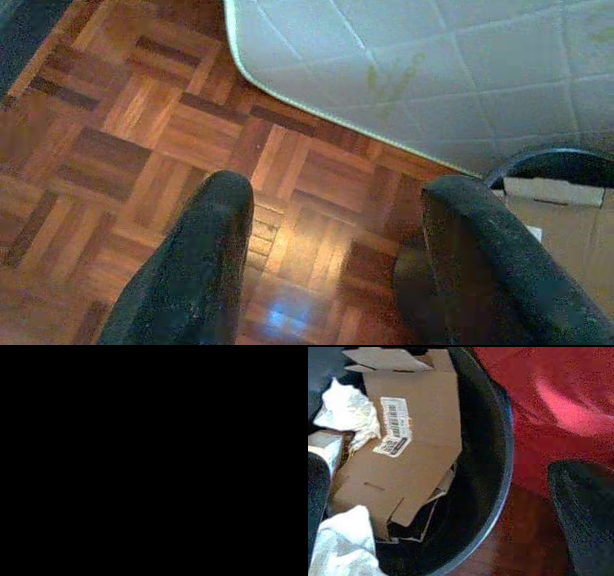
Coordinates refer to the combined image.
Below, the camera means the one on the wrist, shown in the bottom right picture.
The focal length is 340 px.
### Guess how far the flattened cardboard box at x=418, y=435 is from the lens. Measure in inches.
17.5

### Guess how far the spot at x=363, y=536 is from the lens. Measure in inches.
13.3

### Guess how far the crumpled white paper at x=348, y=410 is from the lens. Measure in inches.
17.8

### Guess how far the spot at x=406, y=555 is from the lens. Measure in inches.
15.4

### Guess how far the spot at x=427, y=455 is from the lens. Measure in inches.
16.8

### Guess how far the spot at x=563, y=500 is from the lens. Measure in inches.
3.8

